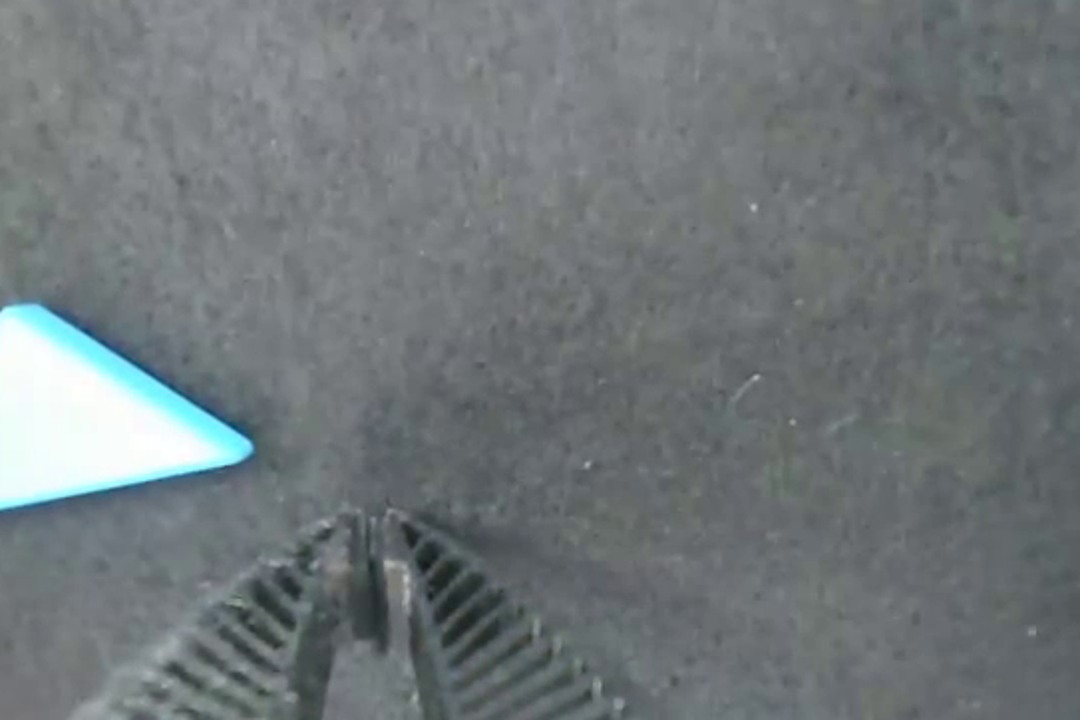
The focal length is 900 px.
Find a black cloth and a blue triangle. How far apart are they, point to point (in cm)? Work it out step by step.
Black cloth: pixel (707, 195), depth ≈ 11.2 cm
Blue triangle: pixel (62, 422), depth ≈ 11.3 cm
Gap in the image plane ≈ 8.5 cm
Depth gap = 11.3 - 11.2 = 0.1 cm
Straight-line distance = sqrt(gap in the image plane^2 + depth gap^2) = sqrt(8.5^2 + 0.1^2) = 8.5 cm
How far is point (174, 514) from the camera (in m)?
0.124
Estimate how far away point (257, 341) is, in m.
0.118
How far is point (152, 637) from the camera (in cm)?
12.8
